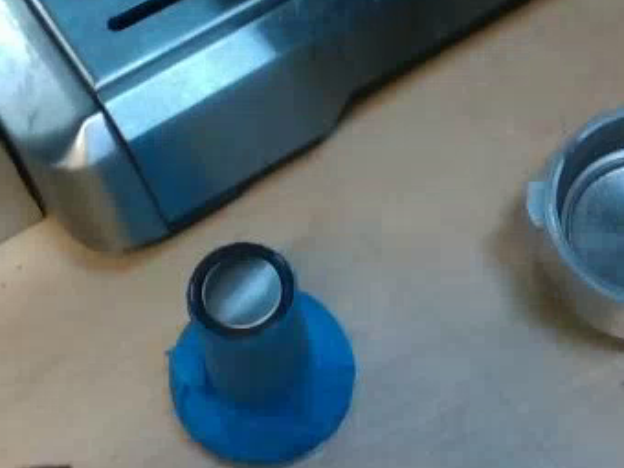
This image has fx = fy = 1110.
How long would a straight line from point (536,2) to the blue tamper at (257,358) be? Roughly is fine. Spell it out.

One hundred seventy-two millimetres

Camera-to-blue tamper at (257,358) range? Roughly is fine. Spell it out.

Two hundred fifty-eight millimetres

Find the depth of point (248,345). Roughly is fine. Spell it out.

Two hundred fifty millimetres

